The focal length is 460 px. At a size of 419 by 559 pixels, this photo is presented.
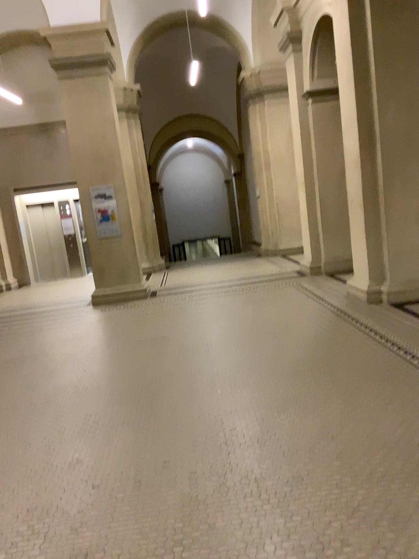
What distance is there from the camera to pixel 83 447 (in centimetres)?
300

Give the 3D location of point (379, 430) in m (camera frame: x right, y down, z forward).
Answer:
(1.01, 0.93, 2.74)

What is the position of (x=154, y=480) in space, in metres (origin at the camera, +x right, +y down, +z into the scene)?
(-0.29, 1.13, 2.53)

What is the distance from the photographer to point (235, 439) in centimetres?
286

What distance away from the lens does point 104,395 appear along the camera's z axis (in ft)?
12.5

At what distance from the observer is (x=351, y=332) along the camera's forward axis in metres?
4.52

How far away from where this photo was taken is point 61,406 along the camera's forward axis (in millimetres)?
3707

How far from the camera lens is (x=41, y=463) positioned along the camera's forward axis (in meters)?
2.88

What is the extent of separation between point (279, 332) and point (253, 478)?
2486mm

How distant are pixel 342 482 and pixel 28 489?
1.72m

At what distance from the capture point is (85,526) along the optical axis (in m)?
2.23

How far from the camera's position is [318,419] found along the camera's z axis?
2953 mm

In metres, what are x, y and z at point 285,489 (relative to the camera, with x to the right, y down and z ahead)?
(0.39, 1.08, 2.31)

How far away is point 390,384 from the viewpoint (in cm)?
331

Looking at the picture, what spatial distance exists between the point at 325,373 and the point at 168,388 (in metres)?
1.27

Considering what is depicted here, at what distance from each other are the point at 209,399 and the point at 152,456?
792mm
